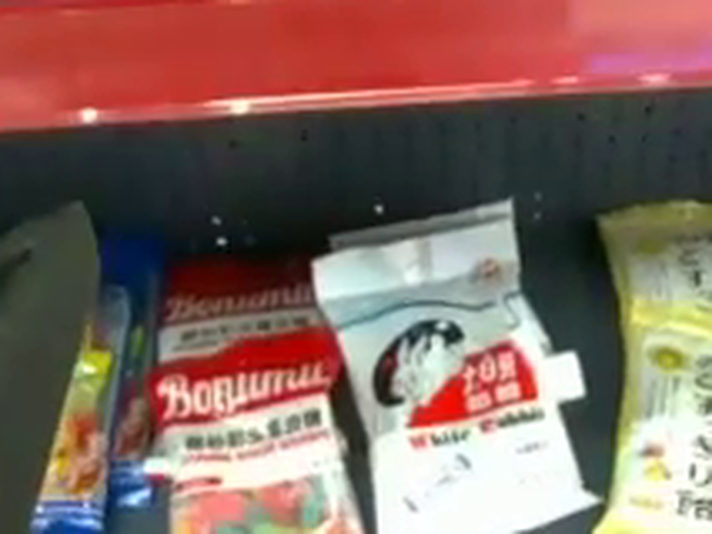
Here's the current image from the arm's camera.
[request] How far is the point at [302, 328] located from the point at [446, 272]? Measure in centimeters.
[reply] 10.3 centimeters or so.
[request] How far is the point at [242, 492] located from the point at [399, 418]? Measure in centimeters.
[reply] 10.5 centimeters or so.
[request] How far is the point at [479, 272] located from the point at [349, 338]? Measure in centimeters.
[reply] 10.1 centimeters or so.
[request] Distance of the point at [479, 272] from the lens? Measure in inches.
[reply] I'd say 29.0 inches.
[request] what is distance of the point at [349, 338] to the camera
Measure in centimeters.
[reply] Estimated at 71.1 centimeters.
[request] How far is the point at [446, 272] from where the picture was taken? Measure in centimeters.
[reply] Around 73.6 centimeters.
